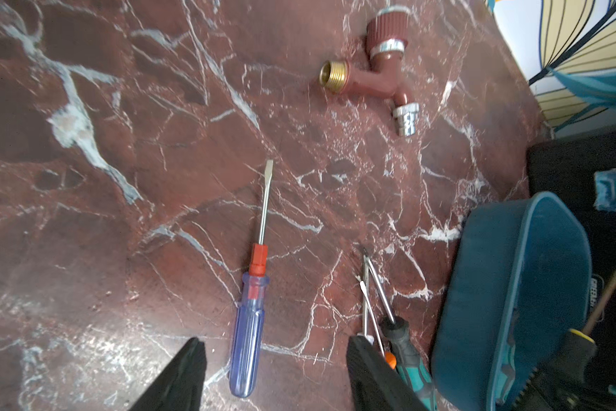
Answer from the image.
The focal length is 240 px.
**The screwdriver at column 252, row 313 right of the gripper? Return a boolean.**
False

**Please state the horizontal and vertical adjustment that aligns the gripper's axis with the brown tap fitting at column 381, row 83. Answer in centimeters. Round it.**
Right 10 cm; up 9 cm.

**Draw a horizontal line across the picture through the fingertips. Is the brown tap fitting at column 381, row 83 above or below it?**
Above.

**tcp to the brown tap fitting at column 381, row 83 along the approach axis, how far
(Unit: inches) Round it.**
Approx. 7 in.

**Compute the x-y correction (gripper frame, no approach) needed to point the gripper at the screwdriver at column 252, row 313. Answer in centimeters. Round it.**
Left 2 cm; down 5 cm.

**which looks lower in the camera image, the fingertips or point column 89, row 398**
Point column 89, row 398.

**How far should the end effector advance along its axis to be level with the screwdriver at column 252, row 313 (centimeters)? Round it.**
Approx. 6 cm.

